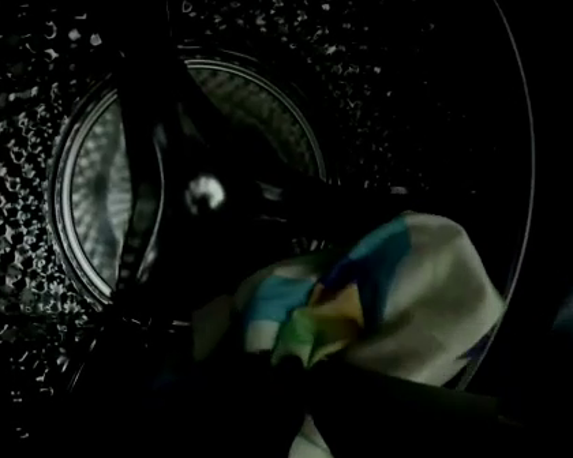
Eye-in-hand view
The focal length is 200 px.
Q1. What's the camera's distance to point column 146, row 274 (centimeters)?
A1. 32.4

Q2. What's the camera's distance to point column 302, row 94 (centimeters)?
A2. 37.7

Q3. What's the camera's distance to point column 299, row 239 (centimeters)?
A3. 44.8

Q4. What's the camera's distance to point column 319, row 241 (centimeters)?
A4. 45.1

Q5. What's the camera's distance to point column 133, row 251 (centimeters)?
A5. 30.5

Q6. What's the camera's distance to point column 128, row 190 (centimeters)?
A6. 29.1

